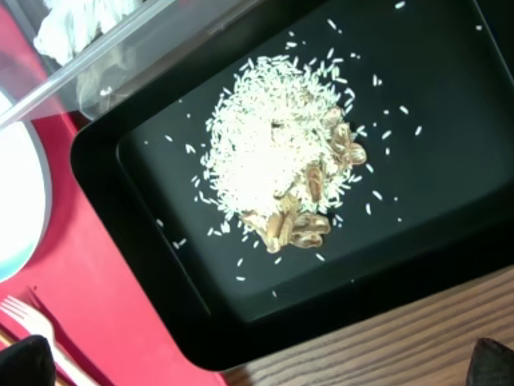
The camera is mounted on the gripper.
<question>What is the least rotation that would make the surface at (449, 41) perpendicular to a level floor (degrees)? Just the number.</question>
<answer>89</answer>
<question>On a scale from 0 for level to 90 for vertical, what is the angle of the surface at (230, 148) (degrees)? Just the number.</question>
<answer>10</answer>
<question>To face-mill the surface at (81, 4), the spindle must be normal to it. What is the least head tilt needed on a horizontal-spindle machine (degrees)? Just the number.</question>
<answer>70</answer>
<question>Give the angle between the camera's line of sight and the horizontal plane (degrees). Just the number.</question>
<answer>70</answer>
